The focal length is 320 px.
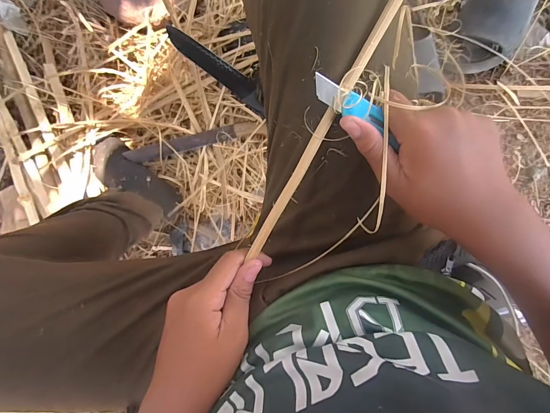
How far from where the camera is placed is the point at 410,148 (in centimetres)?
23.4

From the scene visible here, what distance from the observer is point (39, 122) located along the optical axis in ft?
2.473

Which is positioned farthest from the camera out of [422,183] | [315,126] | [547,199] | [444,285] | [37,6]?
[37,6]

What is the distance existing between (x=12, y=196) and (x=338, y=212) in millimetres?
818

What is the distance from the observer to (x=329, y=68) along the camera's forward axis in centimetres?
24.6

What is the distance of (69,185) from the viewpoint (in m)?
0.772

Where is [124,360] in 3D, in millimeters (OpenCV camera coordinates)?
(-149, 154, 357)

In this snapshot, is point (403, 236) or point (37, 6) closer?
point (403, 236)

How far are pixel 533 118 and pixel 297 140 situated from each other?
551 mm

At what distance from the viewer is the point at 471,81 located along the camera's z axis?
593mm

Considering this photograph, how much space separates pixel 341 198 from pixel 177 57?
0.516m

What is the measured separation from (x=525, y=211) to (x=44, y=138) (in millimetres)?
886

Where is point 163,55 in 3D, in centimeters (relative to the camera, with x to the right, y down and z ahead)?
(-23.0, -31.9, 68.2)

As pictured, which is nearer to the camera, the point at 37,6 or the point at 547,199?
the point at 547,199

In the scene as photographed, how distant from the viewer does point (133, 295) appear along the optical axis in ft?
1.231

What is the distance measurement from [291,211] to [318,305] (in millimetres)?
104

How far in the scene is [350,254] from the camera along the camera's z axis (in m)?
0.303

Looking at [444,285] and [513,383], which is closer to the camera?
[513,383]

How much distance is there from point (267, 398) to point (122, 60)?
2.287 feet

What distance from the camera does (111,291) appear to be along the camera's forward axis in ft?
1.224

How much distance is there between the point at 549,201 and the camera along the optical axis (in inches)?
22.13

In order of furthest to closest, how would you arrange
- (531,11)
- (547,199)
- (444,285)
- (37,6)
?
(37,6), (547,199), (531,11), (444,285)

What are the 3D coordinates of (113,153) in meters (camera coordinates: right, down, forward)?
(-0.335, -0.115, 0.712)
